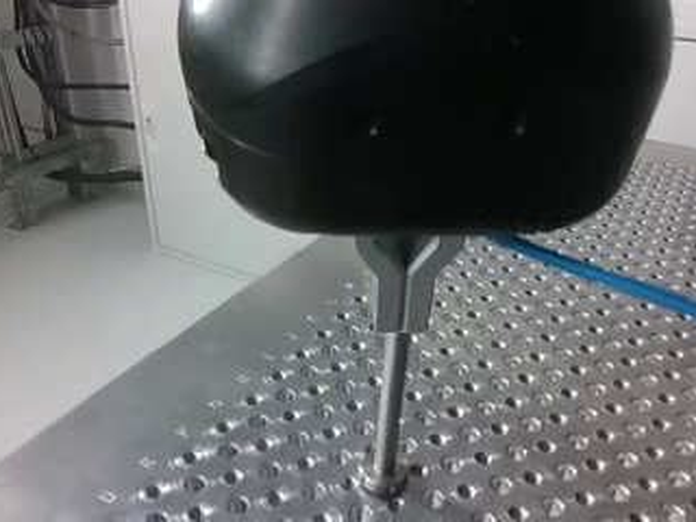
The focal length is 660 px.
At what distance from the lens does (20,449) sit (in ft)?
0.860

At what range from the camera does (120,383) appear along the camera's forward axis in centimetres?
30.0

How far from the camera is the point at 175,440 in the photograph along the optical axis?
270 millimetres

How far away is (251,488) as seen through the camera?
25.0cm

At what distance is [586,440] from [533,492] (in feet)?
0.140

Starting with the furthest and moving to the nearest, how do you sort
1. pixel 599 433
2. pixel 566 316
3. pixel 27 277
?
pixel 27 277, pixel 566 316, pixel 599 433

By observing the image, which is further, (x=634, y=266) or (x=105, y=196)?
(x=105, y=196)

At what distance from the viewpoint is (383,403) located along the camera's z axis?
236mm

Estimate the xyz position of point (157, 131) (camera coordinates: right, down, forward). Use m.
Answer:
(-0.461, -0.314, 1.619)

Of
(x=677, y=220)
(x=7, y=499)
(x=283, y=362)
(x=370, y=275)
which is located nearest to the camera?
(x=7, y=499)

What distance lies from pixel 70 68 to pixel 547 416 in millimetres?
1956

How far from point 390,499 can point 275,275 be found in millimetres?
176

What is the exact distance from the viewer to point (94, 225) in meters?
1.935

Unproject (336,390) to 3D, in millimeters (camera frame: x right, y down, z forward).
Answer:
(-5, 59, 301)

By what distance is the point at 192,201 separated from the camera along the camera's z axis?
5.458ft

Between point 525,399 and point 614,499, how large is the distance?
0.058 meters

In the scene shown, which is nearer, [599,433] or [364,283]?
[599,433]

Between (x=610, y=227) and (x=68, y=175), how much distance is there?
184.6 centimetres

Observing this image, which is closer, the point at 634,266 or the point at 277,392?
the point at 277,392

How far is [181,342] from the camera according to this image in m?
0.329

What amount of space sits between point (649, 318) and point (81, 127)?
1.927m

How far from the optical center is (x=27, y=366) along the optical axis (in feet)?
4.530

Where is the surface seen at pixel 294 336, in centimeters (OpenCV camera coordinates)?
(-2.7, 3.9, 33.8)
